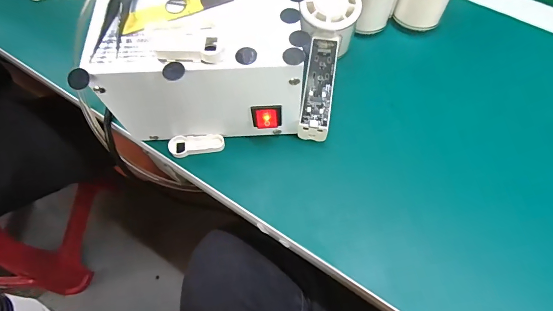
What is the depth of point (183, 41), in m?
0.232
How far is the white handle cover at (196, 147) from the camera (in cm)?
31.8
